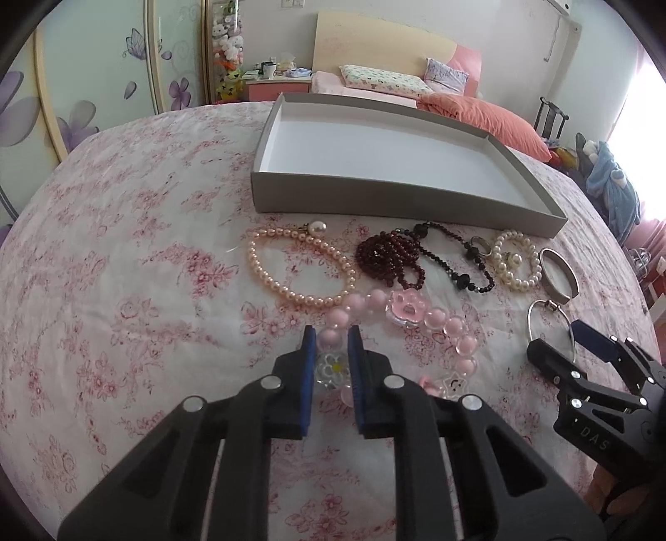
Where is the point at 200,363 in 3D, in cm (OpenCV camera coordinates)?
(-6.6, 4.6, 11.0)

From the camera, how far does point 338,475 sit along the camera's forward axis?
0.088 m

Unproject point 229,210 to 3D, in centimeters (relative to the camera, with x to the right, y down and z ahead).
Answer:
(-7.5, -4.4, 17.3)

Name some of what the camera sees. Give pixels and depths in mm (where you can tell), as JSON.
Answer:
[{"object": "floral cloth", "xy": [125, 291], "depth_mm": 124}, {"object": "pearl strand", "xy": [291, 271]}, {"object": "tray", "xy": [374, 203], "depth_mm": 173}]

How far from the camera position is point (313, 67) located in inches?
59.21

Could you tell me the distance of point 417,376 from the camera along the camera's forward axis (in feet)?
0.393

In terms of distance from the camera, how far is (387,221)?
184mm

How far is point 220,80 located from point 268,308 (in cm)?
212.9

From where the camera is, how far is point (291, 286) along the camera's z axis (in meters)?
0.144

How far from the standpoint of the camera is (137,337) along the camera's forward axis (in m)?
0.110

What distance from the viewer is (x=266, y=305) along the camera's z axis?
0.442 ft

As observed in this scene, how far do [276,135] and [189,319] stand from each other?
212mm

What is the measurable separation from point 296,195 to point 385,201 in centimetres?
6.1

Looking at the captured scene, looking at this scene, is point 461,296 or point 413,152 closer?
point 461,296

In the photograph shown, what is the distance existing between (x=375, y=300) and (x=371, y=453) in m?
0.082

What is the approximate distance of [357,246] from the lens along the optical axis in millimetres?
165

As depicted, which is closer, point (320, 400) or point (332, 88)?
point (320, 400)

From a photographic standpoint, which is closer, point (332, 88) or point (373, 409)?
point (373, 409)
